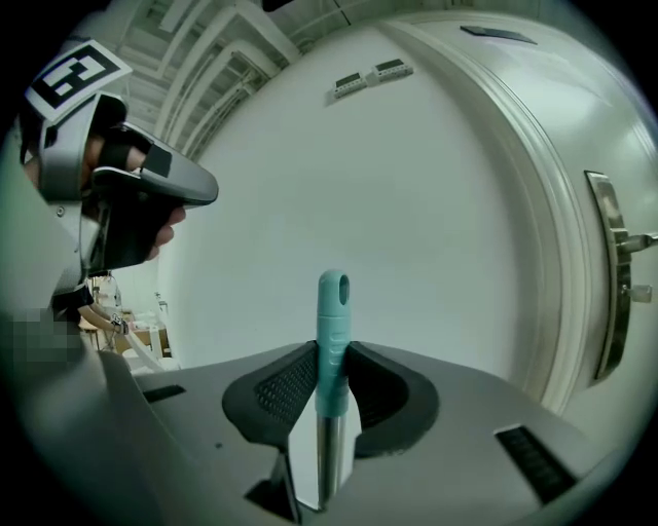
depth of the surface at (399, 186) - 19.7 centimetres
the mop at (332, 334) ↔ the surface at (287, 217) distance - 26.4 centimetres
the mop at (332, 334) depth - 9.7 centimetres
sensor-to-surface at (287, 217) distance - 30.2 centimetres
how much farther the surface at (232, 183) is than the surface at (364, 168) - 25.9 centimetres
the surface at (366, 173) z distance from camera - 22.4 centimetres
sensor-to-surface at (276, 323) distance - 29.0 centimetres
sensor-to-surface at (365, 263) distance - 21.4 centimetres
